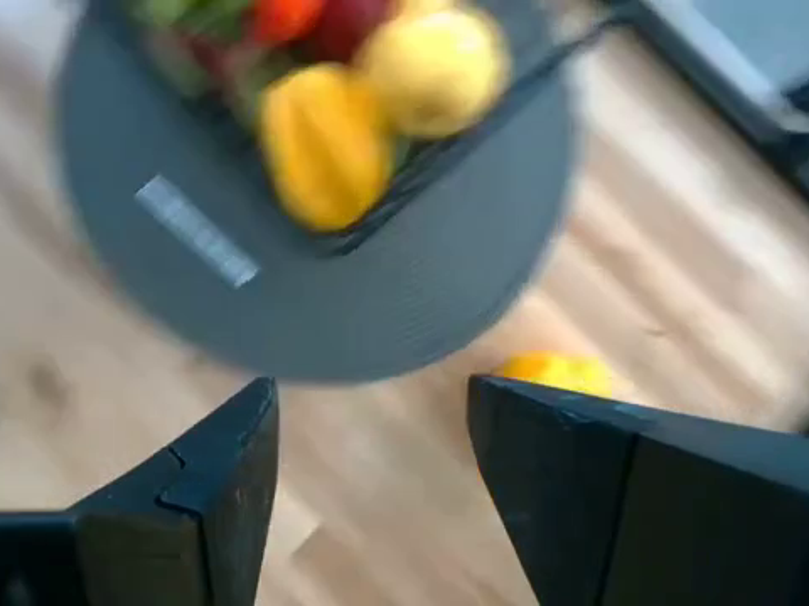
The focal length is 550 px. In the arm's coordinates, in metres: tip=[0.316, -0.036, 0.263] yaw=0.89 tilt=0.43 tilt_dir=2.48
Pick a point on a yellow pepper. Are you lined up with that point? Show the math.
Yellow pepper: at (555, 371)
Going straight down, the gripper lands at: (344, 357)
Offset right in the picture ~ 0.125 m
Offset up in the picture ~ -0.006 m
Picture right, in the arm's axes = (cos(yaw), sin(yaw)) = (cos(0.89), sin(0.89)) = (0.629, 0.777)
Picture up, in the arm's axes = (-sin(yaw), cos(yaw)) = (-0.777, 0.629)
Move = offset right * picture right + offset up * picture up = 0.125 * (0.629, 0.777) + (-0.006) * (-0.777, 0.629) = (0.083, 0.093) m
Target = tip + move = (0.316, -0.036) + (0.083, 0.093) = (0.399, 0.057) m
Distance to move = sqrt(0.083**2 + 0.093**2) = 0.125 m
Lined up (within 0.02 m)? 0.125 >= 0.02, so no
